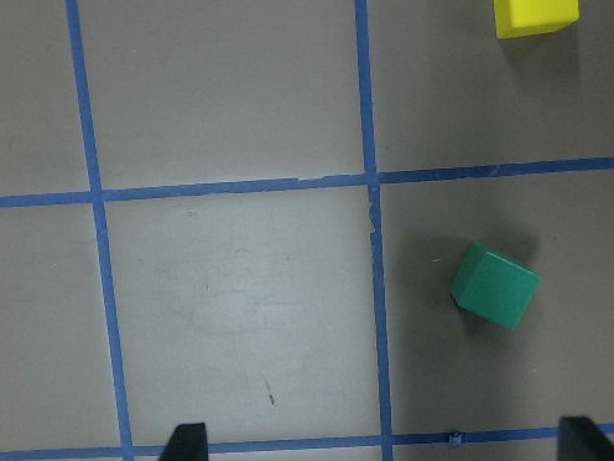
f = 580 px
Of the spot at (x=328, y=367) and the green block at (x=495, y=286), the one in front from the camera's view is the green block at (x=495, y=286).
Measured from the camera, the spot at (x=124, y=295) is 21 inches away.
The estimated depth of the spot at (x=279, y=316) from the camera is 21 inches.
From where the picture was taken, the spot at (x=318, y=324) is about 21 inches away.
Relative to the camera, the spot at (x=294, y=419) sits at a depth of 22 inches.
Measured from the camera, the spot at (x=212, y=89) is 19 inches away.
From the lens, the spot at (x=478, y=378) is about 21 inches away.
